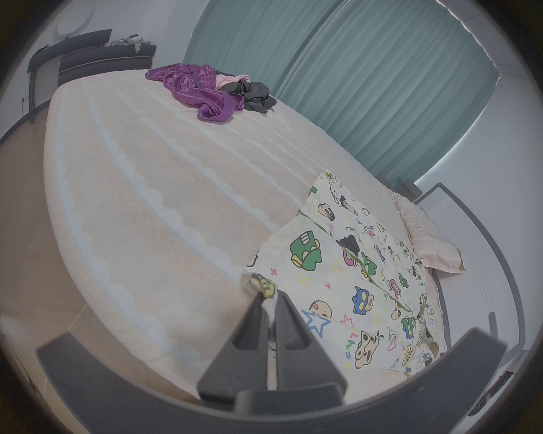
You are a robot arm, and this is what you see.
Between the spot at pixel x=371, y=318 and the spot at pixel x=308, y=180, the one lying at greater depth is the spot at pixel x=308, y=180.
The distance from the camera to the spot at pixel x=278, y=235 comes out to 15.6 cm.
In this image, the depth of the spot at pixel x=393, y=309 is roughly 19.4 cm.
